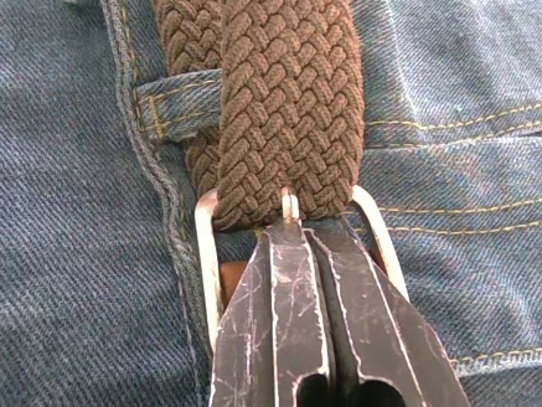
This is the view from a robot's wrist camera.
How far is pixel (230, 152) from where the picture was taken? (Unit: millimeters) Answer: Depth: 98 mm.
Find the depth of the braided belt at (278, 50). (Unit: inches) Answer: About 3.7 in from the camera.
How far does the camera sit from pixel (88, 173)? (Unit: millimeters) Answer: Around 105 mm.
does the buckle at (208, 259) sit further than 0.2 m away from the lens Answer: No
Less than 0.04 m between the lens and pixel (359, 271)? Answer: No
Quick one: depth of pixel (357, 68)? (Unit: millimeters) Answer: The camera is 100 mm from pixel (357, 68).
